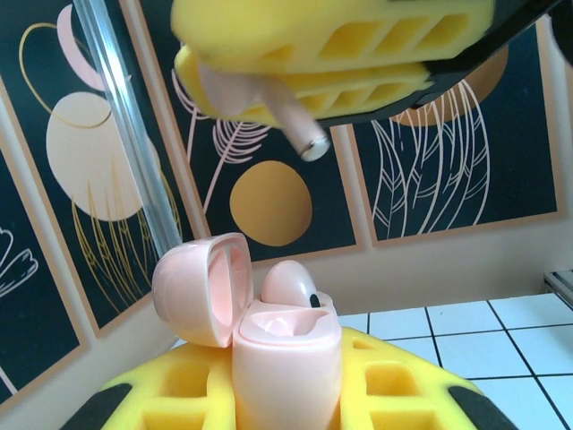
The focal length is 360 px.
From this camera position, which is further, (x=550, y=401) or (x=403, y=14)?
(x=550, y=401)

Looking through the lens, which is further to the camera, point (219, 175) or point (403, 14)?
point (219, 175)

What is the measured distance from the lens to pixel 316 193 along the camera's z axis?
2.319 ft

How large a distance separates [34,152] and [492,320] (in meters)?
0.761

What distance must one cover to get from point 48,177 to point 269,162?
0.383 metres

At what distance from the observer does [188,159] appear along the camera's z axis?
756 mm

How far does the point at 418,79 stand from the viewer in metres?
0.093

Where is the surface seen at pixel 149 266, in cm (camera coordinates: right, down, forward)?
(-28.8, 10.6, 75.5)

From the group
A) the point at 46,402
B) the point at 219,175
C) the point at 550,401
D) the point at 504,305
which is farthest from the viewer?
the point at 219,175

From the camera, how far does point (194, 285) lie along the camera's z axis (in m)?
0.063

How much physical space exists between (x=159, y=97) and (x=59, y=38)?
0.193 metres

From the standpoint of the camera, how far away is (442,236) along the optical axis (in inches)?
26.18

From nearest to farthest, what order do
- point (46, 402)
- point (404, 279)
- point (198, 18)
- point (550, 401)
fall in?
point (198, 18) → point (550, 401) → point (46, 402) → point (404, 279)

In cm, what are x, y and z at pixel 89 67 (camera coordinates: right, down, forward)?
(-38.7, -29.7, 69.7)

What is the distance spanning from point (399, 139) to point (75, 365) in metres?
0.661

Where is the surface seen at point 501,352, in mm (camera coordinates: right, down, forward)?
(291, 181, 470)

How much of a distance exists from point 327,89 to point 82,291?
2.073ft

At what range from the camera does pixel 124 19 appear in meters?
0.710

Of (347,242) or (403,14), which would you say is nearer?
(403,14)

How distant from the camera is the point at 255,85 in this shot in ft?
0.233

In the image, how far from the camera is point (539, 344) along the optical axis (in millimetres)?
467

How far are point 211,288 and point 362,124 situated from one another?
2.069 ft

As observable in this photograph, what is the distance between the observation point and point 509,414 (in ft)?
1.239
